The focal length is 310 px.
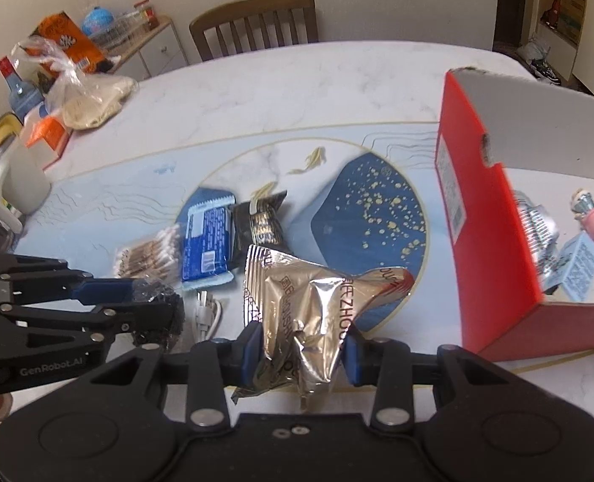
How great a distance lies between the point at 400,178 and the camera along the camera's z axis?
0.282 m

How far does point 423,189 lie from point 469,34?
1069mm

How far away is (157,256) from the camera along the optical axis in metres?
0.248

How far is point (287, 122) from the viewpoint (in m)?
0.360

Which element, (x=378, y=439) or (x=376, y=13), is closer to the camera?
(x=378, y=439)

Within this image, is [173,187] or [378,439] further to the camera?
[173,187]

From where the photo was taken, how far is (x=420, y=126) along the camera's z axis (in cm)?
32.3

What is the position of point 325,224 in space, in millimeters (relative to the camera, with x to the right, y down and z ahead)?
(24, -14, 266)

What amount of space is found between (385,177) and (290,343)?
0.211 meters

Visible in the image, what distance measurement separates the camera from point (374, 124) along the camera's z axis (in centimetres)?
33.5

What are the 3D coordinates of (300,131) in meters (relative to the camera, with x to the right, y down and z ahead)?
(0.004, -0.127, 0.346)

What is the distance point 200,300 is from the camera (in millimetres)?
225

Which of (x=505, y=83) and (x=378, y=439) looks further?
(x=505, y=83)

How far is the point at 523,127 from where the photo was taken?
0.724 ft

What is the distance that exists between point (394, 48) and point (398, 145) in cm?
28.1

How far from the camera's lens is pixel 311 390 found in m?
0.113

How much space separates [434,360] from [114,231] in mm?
320
